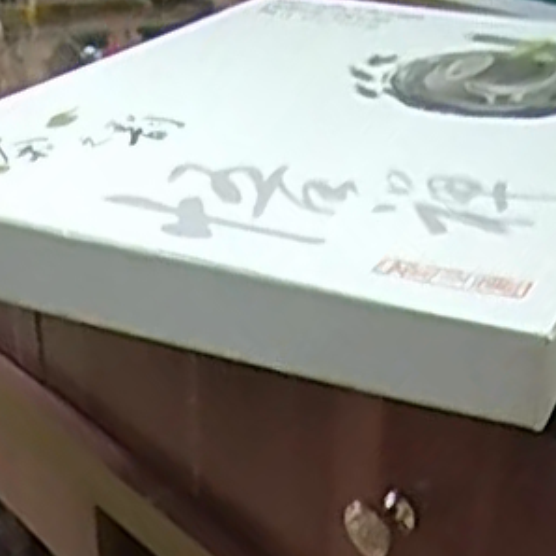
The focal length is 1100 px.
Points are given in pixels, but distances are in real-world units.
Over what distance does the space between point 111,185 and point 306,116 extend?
116 mm

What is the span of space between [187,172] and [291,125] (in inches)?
2.78

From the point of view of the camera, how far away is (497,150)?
42.9cm

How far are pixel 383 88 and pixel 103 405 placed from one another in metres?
0.229

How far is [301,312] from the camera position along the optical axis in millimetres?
325

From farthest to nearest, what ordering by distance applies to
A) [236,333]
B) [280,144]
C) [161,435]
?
[161,435] → [280,144] → [236,333]

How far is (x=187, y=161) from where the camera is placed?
435mm

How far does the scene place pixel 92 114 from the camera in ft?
1.559

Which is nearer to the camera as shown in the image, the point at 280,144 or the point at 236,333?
the point at 236,333

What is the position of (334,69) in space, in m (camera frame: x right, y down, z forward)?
(0.029, -0.104, 0.557)

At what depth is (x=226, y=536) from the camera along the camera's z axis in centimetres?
51.3

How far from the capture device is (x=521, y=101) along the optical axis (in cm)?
49.6

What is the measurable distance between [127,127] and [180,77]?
70 millimetres

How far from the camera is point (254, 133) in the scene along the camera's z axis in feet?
1.509

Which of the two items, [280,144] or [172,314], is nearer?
[172,314]

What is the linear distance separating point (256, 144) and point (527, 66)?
0.585 ft

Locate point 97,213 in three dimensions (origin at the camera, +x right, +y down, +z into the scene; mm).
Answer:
(-61, -22, 377)

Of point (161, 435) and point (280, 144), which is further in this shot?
point (161, 435)

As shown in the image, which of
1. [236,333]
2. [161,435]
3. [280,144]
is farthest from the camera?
[161,435]

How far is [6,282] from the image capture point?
1.214 ft

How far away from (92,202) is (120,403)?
22.4cm

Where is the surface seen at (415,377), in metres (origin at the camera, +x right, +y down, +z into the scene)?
(0.040, 0.029, 0.317)

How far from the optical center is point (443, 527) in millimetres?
399
